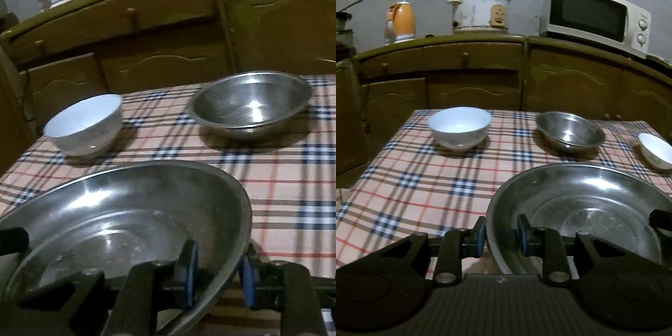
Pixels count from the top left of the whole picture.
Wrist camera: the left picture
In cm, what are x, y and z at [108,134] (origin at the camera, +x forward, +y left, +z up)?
(45.0, 8.5, 4.8)

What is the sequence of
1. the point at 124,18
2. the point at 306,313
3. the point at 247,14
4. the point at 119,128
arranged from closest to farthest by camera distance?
the point at 306,313, the point at 119,128, the point at 247,14, the point at 124,18

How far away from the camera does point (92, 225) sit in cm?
22.1

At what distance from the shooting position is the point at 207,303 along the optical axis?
4.25 inches

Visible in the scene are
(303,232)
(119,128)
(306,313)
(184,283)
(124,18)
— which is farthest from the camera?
(124,18)

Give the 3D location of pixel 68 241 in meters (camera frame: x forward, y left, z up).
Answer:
(0.214, 0.071, -0.051)

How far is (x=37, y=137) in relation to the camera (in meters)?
1.155

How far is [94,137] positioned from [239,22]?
0.434m

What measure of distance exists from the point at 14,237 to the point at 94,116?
0.342 meters

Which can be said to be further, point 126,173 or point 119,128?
point 119,128

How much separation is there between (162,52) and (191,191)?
0.646 metres

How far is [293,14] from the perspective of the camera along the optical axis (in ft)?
1.915

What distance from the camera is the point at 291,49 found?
24.86 inches

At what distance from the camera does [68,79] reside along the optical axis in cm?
92.9

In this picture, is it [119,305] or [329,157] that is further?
[329,157]

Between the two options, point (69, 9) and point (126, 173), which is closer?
point (126, 173)

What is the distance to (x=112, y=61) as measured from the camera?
2.775 feet

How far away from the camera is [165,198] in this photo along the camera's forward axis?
21.2 cm

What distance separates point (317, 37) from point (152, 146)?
17.24 inches

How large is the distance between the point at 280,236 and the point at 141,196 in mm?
133

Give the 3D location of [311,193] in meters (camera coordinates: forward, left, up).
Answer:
(0.297, -0.144, -0.025)

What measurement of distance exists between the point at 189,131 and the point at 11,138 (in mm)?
898

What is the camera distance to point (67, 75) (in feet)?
3.024
